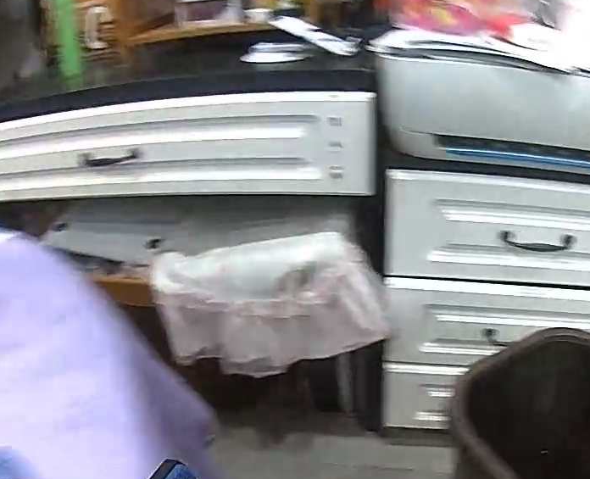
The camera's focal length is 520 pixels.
Operator: how far apart the spot at column 524, row 373 and the spot at column 488, row 387
[cm]
Robot: Roughly 5.3 cm
Operator: What depth would a depth sensor at the camera report for the white printer @ column 542, row 109? [cm]
Robot: Roughly 55.3 cm
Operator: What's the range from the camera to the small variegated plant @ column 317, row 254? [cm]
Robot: I can't see the small variegated plant here.
